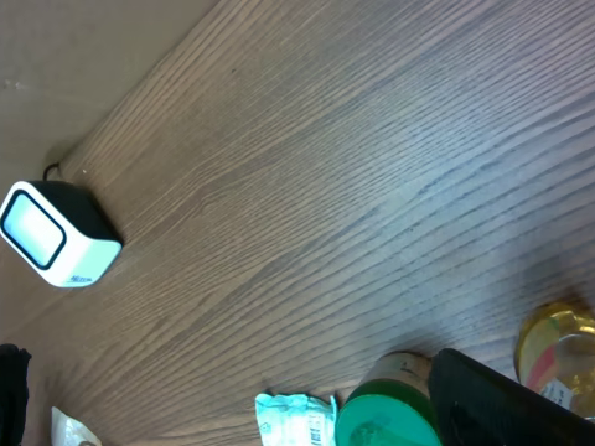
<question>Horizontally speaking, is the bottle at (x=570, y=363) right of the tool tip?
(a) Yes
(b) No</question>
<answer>a</answer>
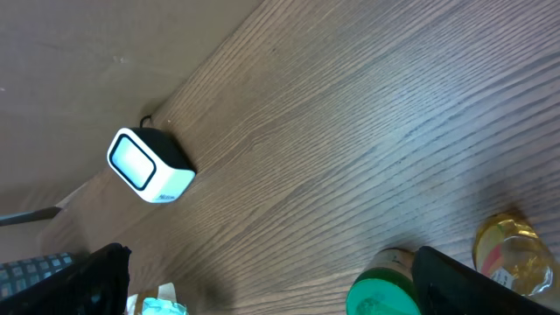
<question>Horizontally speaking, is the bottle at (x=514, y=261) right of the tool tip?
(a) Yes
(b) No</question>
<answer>a</answer>
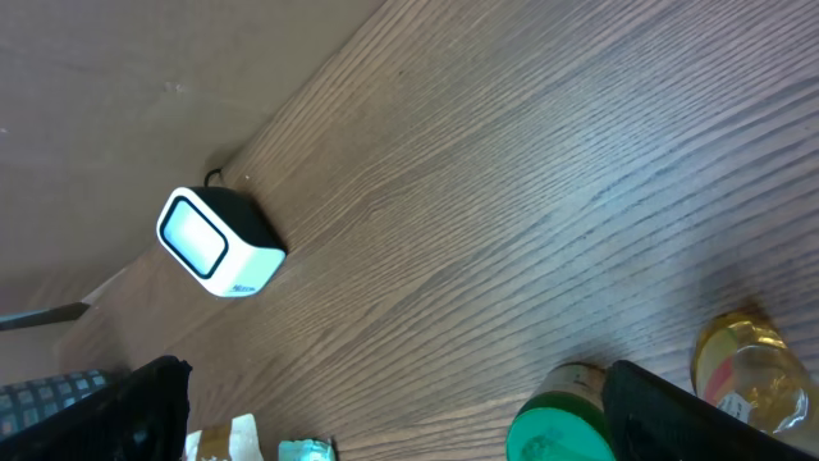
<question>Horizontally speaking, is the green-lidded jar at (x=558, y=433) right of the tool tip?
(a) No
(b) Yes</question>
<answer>b</answer>
